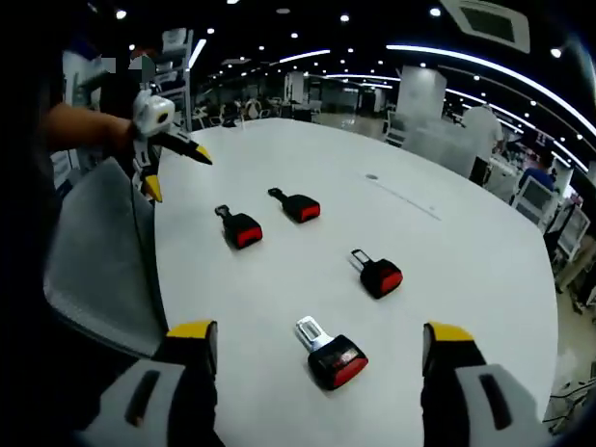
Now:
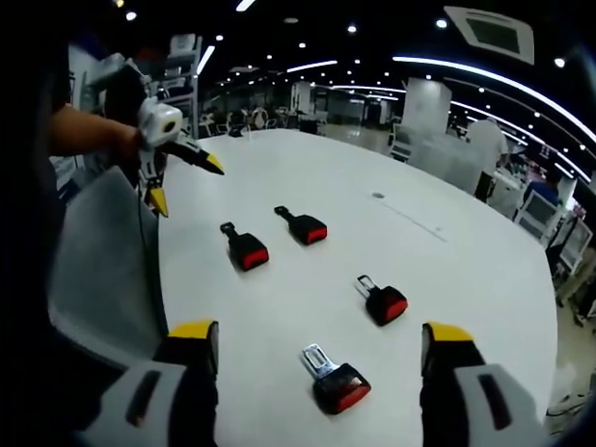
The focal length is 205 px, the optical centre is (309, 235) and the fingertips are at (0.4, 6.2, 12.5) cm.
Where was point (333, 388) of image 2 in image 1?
[329, 361]
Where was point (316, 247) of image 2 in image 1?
[310, 224]
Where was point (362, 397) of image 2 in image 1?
[359, 371]
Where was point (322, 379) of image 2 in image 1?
[317, 351]
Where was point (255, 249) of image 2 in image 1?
[249, 228]
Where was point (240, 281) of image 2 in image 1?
[234, 259]
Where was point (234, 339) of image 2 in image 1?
[230, 318]
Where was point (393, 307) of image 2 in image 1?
[388, 280]
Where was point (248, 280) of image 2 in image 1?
[242, 258]
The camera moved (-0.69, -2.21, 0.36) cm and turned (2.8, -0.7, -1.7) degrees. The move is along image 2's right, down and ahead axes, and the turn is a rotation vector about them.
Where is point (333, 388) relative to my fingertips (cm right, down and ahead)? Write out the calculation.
Same point in image 1: (329, 361)
Lens distortion: too large to triangulate
Depth ≈ 15.9 cm
Right of the camera ≈ 2.3 cm
Down from the camera ≈ 15.0 cm
Offset = (right, down, depth) - fingertips = (2.3, 15.0, 15.9) - (0.4, 6.2, 12.5) = (1.9, 8.8, 3.4) cm
Would the fingertips close on that exact spot? no
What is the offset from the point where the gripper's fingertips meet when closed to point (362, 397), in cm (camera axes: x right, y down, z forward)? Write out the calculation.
Same point in image 1: (359, 371)
Lens distortion: too large to triangulate
Depth ≈ 15.5 cm
Right of the camera ≈ 5.3 cm
Down from the camera ≈ 16.5 cm
Offset = (right, down, depth) - fingertips = (5.3, 16.5, 15.5) - (0.4, 6.2, 12.5) = (4.9, 10.3, 3.0) cm
Would the fingertips close on that exact spot? no
